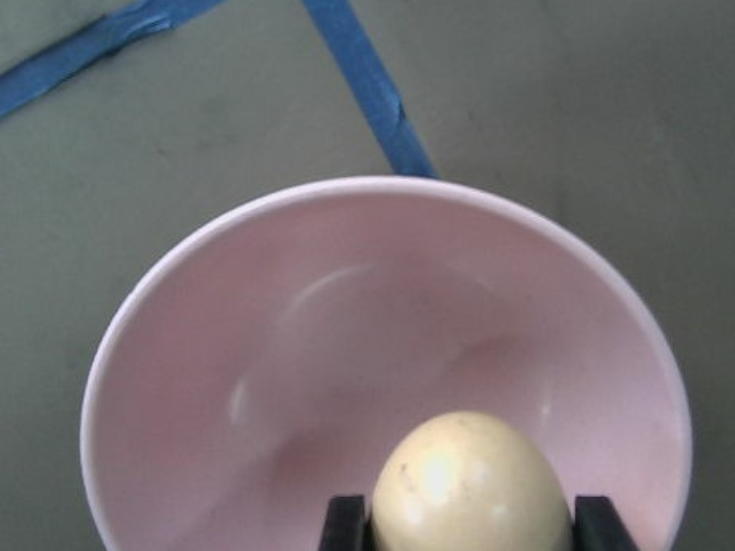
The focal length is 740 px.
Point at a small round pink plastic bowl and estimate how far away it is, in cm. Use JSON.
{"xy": [334, 313], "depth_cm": 20.5}
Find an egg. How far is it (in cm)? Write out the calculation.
Position in the image: (468, 505)
Endpoints: (373, 534), (571, 534)
Apparent size = 571 - 373 = 198 px
True size: about 3.8 cm
Distance from the camera = focal length * true size / apparent size = 740 * 3.8 / 198 = 14.2 cm
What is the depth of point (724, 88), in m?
0.19
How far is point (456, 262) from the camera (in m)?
0.19
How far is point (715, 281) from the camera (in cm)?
20.8
